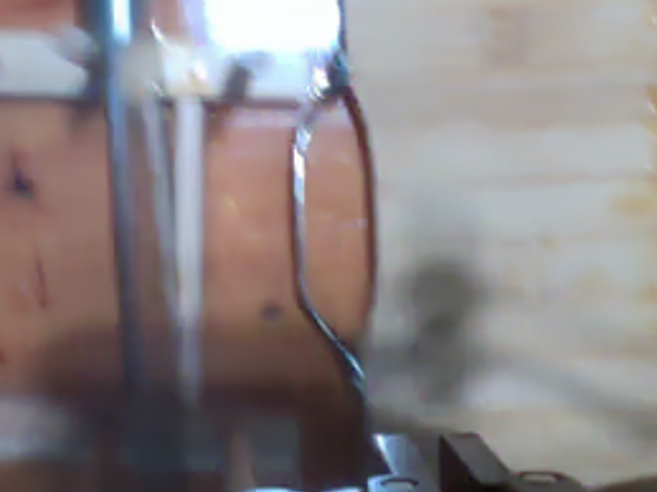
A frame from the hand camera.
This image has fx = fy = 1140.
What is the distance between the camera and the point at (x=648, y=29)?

around 387mm

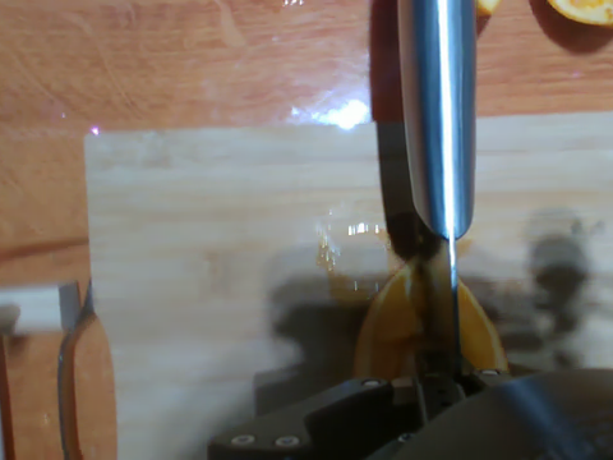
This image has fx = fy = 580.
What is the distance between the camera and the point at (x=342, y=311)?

around 254mm

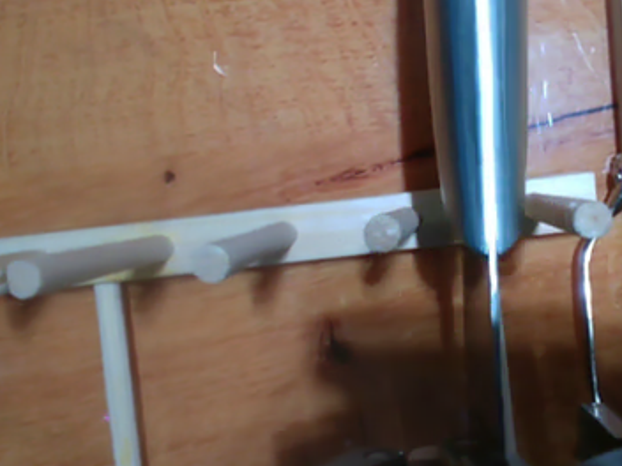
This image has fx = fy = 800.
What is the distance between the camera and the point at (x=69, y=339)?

around 304mm

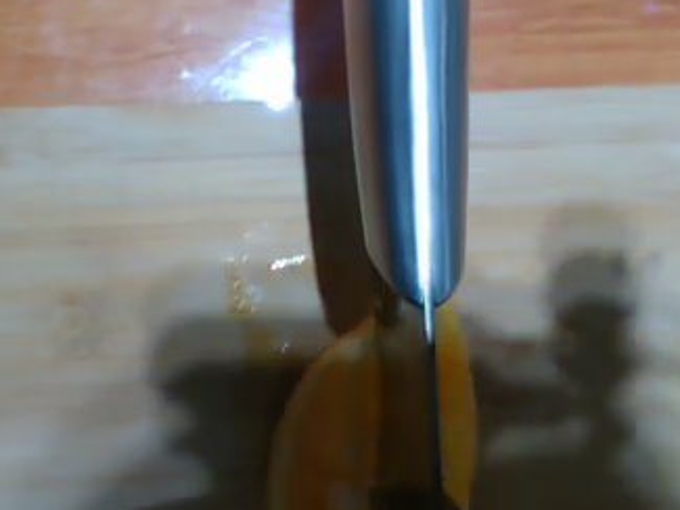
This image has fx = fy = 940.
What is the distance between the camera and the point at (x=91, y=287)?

around 271mm

